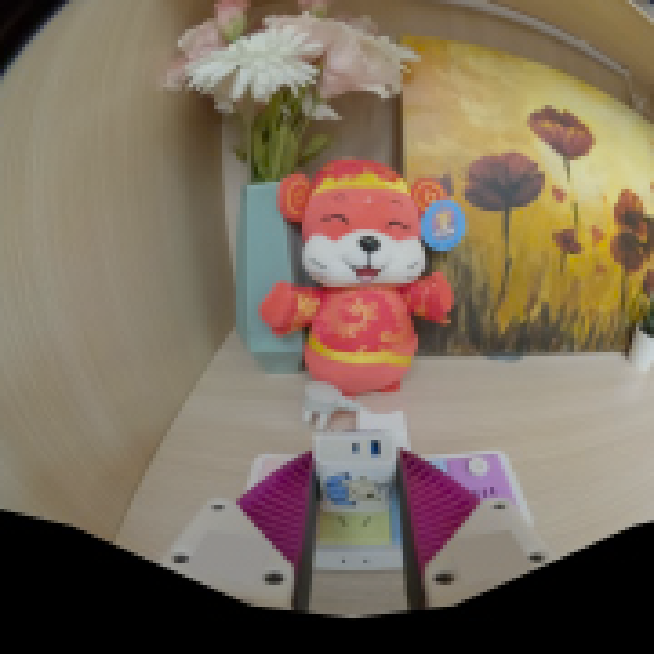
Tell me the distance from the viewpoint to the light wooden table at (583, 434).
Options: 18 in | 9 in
9 in
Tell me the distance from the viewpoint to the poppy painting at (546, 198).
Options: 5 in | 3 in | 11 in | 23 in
11 in
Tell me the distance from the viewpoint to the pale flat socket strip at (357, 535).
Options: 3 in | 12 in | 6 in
6 in
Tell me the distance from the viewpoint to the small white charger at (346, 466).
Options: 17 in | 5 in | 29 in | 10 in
5 in
